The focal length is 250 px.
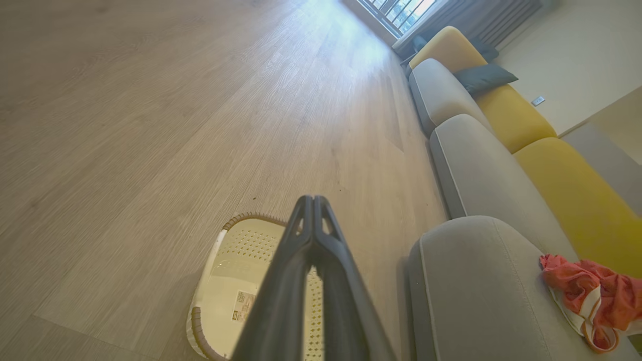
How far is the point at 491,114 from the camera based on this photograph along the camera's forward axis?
2201mm

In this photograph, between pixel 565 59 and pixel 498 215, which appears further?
pixel 565 59

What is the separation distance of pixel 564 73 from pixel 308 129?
9.410ft

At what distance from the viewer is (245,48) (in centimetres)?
104.1

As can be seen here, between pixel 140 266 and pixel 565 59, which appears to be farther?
pixel 565 59

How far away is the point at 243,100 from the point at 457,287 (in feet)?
2.796

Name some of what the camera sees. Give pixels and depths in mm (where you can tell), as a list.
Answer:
- clothing (596, 296)
- seat (476, 296): 563 mm
- basket (225, 271): 491 mm

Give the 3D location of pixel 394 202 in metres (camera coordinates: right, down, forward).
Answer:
(0.335, 0.133, 1.069)

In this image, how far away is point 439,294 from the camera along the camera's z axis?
0.634m

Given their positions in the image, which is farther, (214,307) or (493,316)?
(493,316)

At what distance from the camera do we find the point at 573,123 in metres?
1.944

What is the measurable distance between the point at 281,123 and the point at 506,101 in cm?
228.1

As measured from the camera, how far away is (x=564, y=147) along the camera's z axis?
1.601 m

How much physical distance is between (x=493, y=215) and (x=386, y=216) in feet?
1.737

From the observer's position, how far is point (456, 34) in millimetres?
2557

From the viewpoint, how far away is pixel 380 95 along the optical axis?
1.835 m

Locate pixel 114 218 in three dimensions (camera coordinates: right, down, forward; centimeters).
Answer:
(-37.4, 8.5, 43.8)

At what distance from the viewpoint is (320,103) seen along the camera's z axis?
117.4cm
